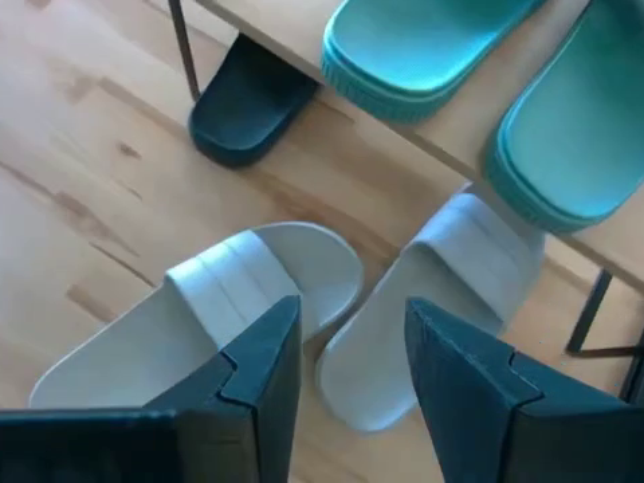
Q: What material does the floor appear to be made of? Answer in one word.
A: Wood
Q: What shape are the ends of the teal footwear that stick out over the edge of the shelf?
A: They are rounded.
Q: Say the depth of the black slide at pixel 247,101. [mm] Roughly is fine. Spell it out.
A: Three hundred ninety millimetres.
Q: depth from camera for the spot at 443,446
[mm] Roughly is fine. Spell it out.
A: Eighty-four millimetres.
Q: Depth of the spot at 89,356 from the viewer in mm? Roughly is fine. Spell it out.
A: Three hundred thirty-seven millimetres.
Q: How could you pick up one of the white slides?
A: Grip it by the strap.
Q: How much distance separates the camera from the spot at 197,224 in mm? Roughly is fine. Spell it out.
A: Three hundred seventy-eight millimetres.
